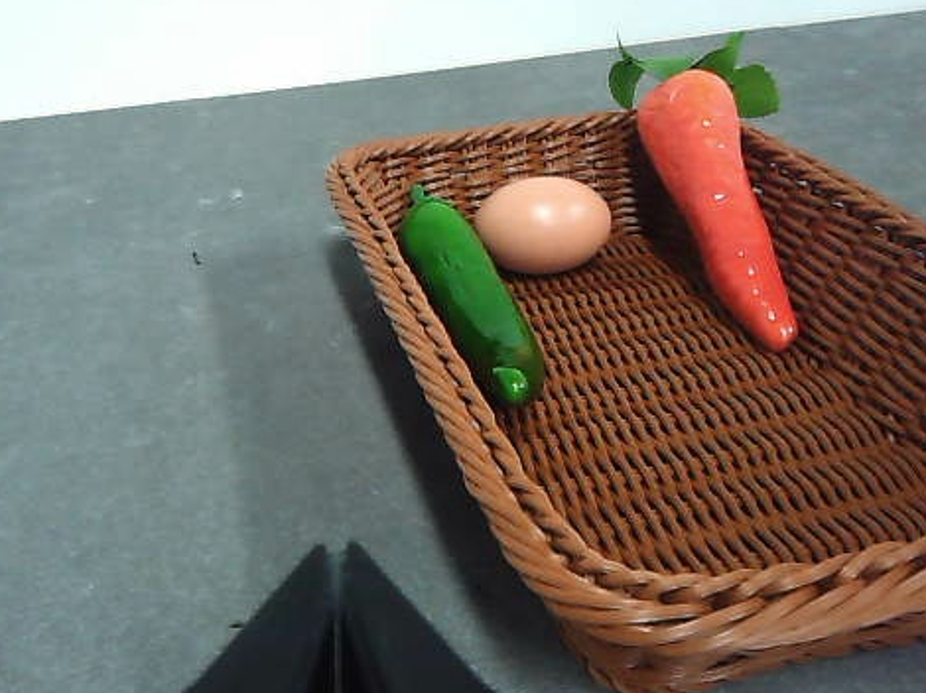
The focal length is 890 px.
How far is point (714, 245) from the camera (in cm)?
36.6
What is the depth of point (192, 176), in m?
0.58
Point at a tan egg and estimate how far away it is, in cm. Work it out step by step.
Location: (548, 223)
Edges: (541, 178), (541, 272)
Apparent size = 272 - 178 = 94 px
True size: about 4.2 cm
Distance from the camera = focal length * true size / apparent size = 890 * 4.2 / 94 = 39.8 cm
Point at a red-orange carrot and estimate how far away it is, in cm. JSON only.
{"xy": [688, 117], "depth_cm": 39.4}
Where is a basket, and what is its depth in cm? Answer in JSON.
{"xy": [724, 508], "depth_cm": 28.1}
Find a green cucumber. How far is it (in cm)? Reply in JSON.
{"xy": [491, 333], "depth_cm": 32.8}
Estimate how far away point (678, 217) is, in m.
0.42
